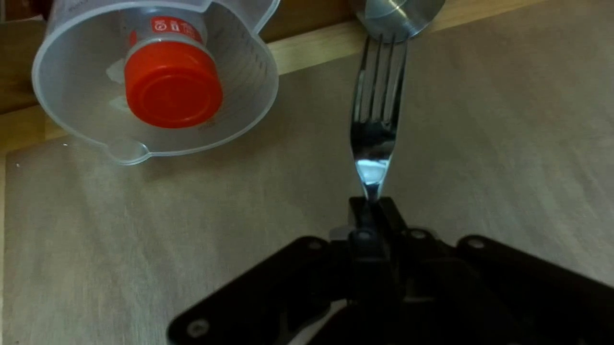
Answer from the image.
Question: To grasp the red cap, what opening width is needed? Measure in centimetres.
Answer: approximately 5.0 cm

Question: Given the silvery metal fork and the red cap, return the one closer to the camera.
Answer: the silvery metal fork

Question: Not the pixel distance, the real one: how far is the red cap at <173, 87> from the silvery metal fork at <370, 163>? Measure in centimetres.
Answer: approximately 11.8 cm

